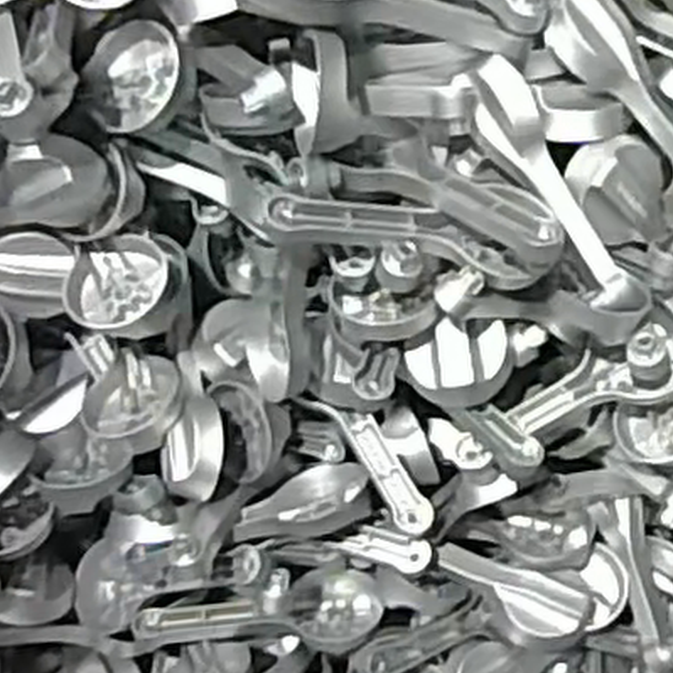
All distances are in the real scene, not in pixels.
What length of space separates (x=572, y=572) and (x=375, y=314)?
0.680ft

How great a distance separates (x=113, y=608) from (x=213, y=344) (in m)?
0.173

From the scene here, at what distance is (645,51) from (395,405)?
0.758ft

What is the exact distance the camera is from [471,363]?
554mm

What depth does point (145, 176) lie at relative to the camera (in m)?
0.631

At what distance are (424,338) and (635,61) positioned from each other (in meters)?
0.174

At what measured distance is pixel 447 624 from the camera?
65.4cm

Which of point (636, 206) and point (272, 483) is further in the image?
point (272, 483)

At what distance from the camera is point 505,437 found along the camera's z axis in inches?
22.28

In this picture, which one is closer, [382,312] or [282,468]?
[382,312]

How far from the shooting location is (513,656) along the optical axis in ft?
2.054

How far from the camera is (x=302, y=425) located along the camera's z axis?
65.3 cm

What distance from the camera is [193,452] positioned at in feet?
1.978

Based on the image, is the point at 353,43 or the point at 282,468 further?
the point at 282,468

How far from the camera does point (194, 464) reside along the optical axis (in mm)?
602

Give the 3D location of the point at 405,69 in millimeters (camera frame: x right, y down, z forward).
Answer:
(37, -136, 591)

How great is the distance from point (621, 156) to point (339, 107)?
0.143 m

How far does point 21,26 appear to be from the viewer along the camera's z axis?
23.01 inches

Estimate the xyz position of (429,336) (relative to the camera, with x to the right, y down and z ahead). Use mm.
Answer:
(47, 0, 568)

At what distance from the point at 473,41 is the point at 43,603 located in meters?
0.396

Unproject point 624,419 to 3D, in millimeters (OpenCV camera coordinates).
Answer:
(162, 46, 612)
